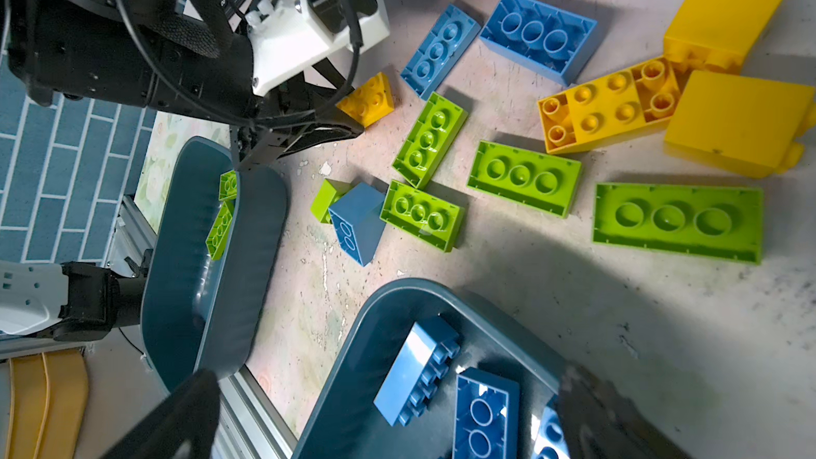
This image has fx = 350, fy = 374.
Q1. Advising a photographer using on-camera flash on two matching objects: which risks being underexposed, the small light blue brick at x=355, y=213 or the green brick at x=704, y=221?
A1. The small light blue brick.

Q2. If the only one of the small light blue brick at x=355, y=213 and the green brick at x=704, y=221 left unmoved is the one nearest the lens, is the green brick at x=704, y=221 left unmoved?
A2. Yes.

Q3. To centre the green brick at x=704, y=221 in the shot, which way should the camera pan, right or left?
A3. Right.

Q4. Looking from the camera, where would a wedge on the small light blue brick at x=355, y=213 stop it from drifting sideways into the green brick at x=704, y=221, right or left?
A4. Right.

